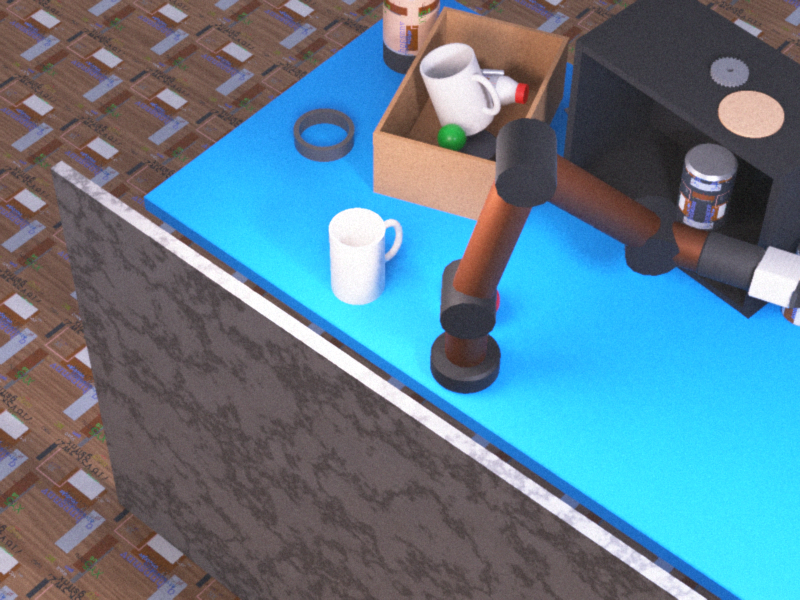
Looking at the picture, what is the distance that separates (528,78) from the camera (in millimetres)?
2692

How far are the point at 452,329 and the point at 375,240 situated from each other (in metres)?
0.243

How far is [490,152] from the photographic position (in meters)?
2.566

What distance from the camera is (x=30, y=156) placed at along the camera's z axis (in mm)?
3530

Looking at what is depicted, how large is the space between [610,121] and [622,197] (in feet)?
1.299

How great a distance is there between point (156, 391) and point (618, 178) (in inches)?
29.69

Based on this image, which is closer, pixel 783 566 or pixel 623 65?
pixel 783 566

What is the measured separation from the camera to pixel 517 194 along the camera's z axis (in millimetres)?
2035

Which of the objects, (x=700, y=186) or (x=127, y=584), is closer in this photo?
(x=700, y=186)

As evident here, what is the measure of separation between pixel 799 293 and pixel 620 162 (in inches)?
19.05

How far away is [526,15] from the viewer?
12.568 ft

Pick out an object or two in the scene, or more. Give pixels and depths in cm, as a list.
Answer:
- can (706, 186): 242.7 cm
- coaster (751, 114): 226.8 cm

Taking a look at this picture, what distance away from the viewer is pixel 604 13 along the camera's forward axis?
12.589 ft

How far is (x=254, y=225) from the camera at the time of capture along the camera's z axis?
2.518 metres

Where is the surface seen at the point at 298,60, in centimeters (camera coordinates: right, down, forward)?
(-21.8, -51.4, 372.8)

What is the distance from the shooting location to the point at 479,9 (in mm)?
3843

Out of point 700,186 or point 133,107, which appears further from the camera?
point 133,107

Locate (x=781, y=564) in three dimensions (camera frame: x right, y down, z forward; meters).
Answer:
(0.472, 0.327, 2.147)
